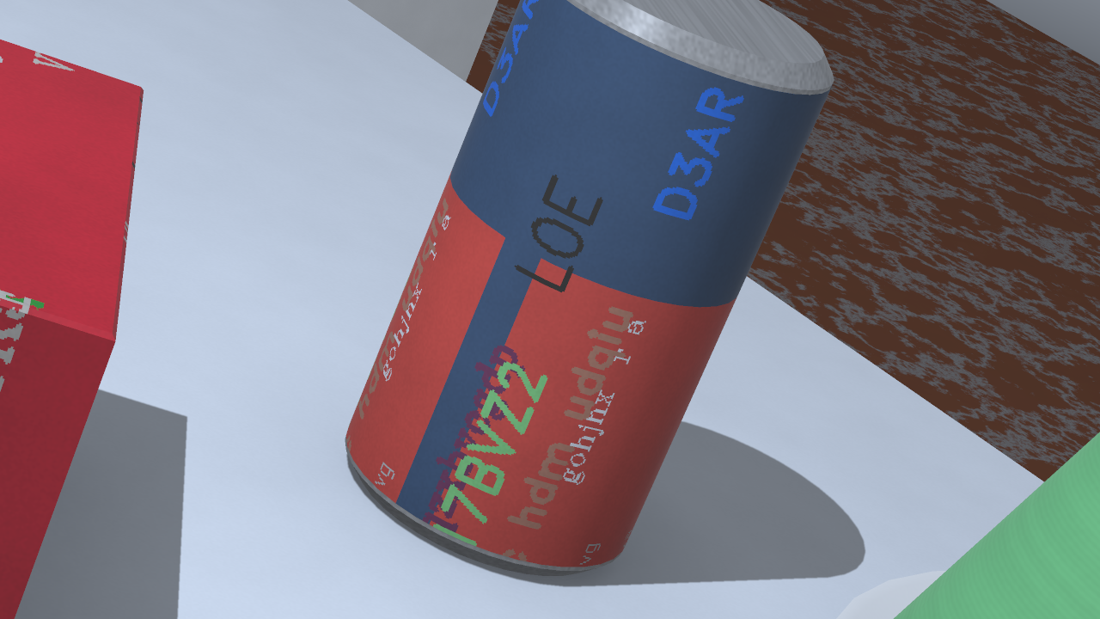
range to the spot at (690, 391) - 57.2 centimeters
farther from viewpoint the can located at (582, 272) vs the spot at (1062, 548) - the can located at (582, 272)
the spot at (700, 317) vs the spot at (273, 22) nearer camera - the spot at (700, 317)
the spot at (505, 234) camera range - 54.6 centimeters
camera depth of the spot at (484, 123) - 55.5 centimeters
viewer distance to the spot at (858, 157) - 398.5 centimeters
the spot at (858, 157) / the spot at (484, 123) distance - 346.7 centimeters
